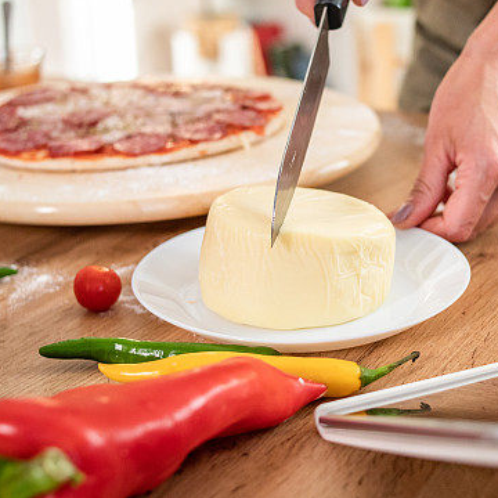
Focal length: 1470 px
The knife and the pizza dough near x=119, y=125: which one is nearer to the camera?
The knife.
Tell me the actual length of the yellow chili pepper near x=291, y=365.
17.1 centimeters.
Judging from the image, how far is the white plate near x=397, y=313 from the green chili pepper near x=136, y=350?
15.3 centimeters.
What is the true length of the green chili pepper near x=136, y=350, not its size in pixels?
13.2 centimeters.
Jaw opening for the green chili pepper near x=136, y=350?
1.2 centimeters.
